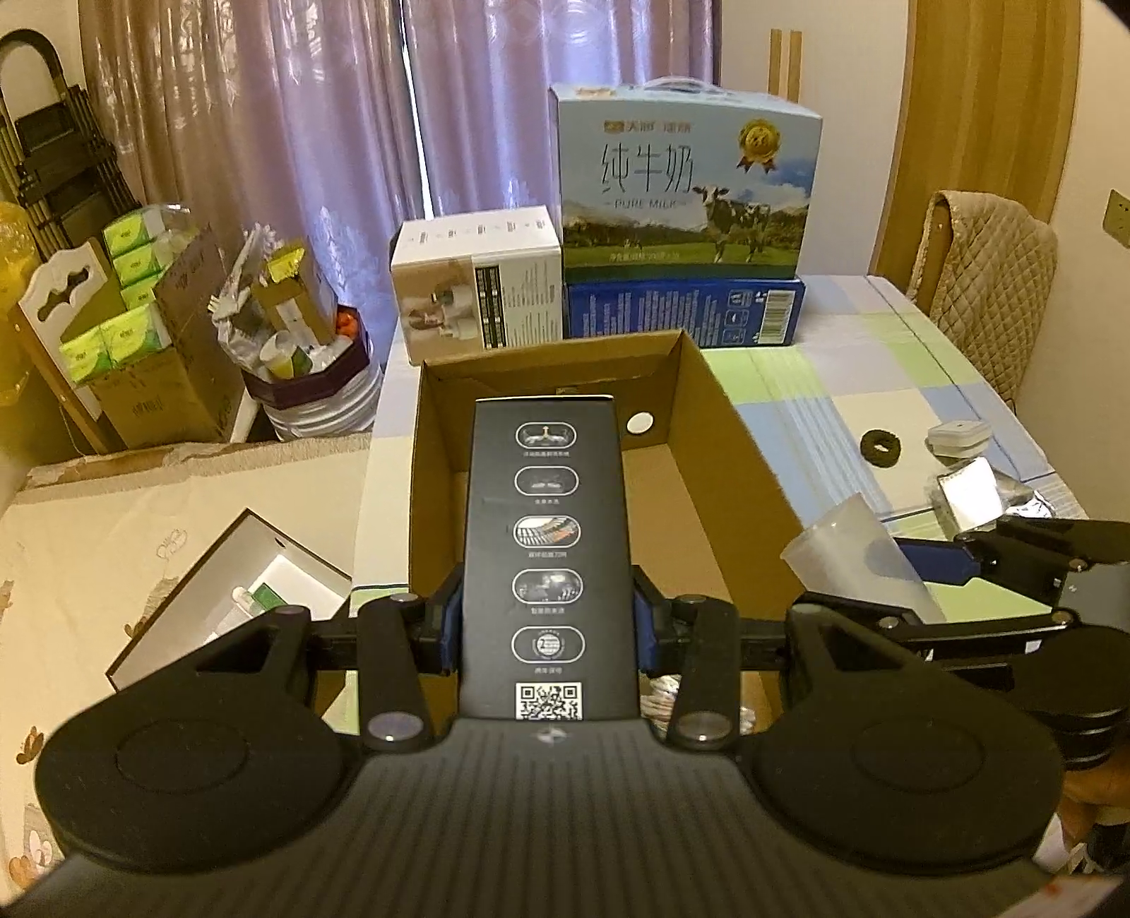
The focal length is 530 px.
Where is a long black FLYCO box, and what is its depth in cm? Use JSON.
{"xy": [547, 522], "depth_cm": 13.3}
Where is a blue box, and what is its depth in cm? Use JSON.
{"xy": [685, 306], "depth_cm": 56.4}
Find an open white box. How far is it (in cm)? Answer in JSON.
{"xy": [234, 593], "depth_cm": 65.8}
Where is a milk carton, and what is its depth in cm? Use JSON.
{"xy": [688, 176], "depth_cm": 45.9}
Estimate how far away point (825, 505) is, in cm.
43.6
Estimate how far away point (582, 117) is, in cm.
41.4
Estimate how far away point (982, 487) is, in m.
0.38
